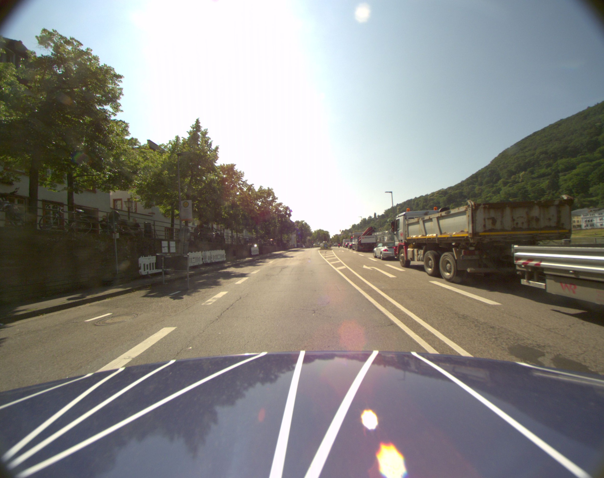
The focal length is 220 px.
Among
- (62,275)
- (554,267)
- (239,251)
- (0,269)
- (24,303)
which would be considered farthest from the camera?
(239,251)

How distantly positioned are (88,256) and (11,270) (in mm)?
2037

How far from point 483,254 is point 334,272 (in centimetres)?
673

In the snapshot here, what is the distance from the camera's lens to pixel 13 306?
6273mm

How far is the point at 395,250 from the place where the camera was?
13397 millimetres

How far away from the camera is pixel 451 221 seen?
730 cm

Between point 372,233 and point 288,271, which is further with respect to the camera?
point 372,233

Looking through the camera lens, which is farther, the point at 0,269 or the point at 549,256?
the point at 0,269

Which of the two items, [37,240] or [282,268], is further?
[282,268]

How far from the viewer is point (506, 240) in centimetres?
604

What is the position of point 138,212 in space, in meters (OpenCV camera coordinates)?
(-21.20, -3.44, 28.08)

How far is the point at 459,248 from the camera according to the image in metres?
7.26

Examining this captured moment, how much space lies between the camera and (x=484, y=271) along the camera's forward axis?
7284 mm

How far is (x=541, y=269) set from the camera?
4.30 metres

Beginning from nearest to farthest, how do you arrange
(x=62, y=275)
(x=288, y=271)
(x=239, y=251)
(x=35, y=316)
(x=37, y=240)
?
(x=35, y=316) < (x=37, y=240) < (x=62, y=275) < (x=288, y=271) < (x=239, y=251)

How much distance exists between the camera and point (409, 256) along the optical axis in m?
11.2

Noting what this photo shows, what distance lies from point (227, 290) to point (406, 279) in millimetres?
7398

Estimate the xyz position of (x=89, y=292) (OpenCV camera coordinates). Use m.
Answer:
(-8.10, 2.04, 8.21)

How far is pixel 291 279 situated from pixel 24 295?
8.53 meters

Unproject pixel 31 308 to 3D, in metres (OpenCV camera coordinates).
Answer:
(-7.63, 1.97, 6.09)

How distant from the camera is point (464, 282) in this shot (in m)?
7.20

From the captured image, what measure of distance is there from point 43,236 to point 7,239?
0.78m

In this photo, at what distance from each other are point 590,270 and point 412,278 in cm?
596
